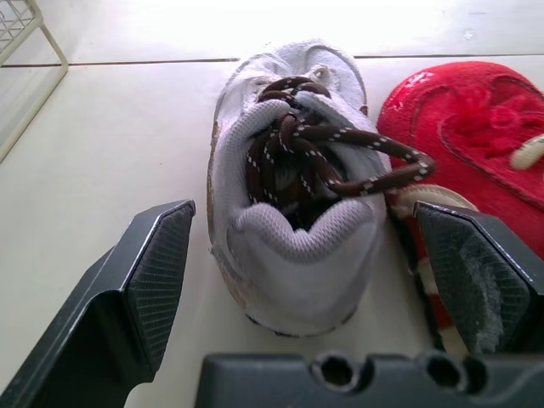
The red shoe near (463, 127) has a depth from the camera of 13.6 centimetres.
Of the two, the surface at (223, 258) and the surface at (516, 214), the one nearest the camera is the surface at (223, 258).
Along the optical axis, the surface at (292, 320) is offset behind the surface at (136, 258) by 2.6 centimetres.
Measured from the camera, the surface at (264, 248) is 7.9 centimetres away.
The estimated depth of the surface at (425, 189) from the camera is 11.1 centimetres.
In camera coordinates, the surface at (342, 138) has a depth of 8.4 centimetres.
